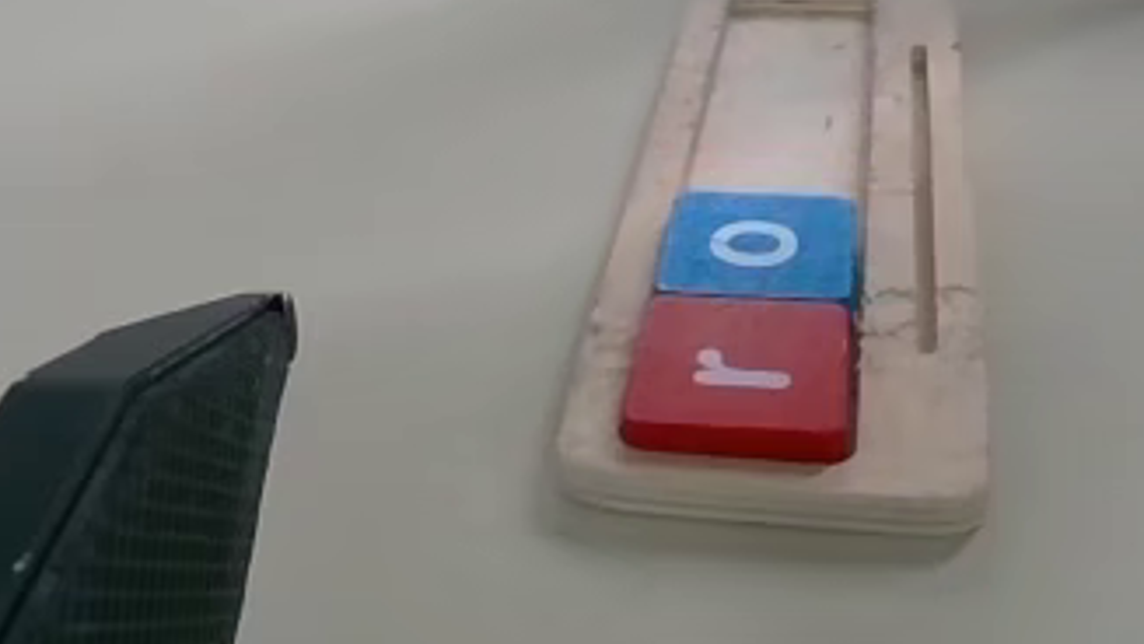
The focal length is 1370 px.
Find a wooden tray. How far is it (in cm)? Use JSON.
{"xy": [767, 96], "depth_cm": 26.5}
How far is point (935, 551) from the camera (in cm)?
17.4
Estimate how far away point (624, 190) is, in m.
0.25
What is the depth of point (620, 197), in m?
0.24
